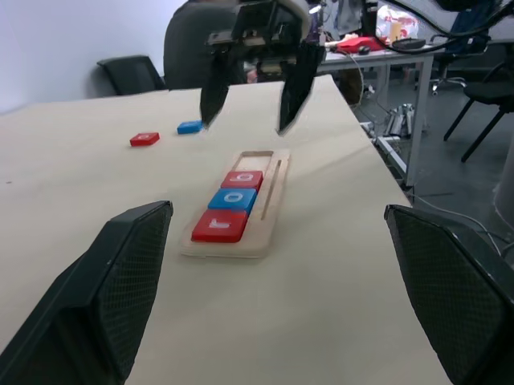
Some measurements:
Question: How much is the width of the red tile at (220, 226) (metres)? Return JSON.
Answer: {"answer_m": 0.032}

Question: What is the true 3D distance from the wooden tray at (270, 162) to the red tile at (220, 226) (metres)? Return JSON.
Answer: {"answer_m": 0.113}

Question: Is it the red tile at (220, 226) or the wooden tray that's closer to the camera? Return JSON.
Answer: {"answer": "red tile"}

